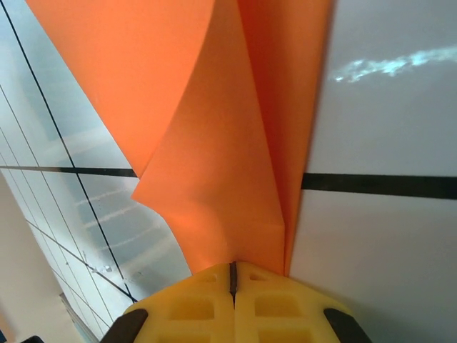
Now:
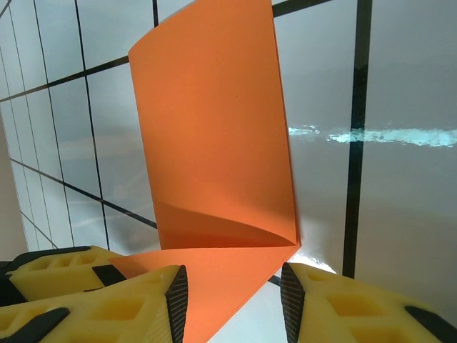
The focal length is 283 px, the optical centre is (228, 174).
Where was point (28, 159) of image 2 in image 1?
[8, 158]
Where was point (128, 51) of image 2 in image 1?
out of view
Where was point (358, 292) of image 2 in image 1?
on the gripper
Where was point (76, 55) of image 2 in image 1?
out of view
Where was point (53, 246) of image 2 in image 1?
[60, 246]
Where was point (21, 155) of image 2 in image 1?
[2, 157]
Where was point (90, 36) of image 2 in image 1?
out of view
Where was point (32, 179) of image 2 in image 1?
[18, 179]
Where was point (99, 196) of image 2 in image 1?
[71, 165]
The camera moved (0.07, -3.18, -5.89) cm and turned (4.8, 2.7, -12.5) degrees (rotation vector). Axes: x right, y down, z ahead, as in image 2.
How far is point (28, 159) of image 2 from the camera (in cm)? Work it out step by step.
Same point in image 1: (8, 158)
Lens distortion: small
Without the rotation = (8, 158) rotated by (-4.8, -2.7, 12.5) degrees = (-6, 131)
Parallax in x = -6 - 28 = -34 px
Pixels from centre = -6 - 228 = -234 px
Depth = (focal length × move right - pixels from centre × move ahead) / parallax = (283 × 0.07 - (-234) × (-5.89)) / (-34) = (19.81 - 1378.26) / (-34) = -1358.45 / (-34) = 40.0 cm
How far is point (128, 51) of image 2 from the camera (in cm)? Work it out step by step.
Same point in image 1: out of view, so can't triangulate
Depth by eye ≈ 16.2 cm
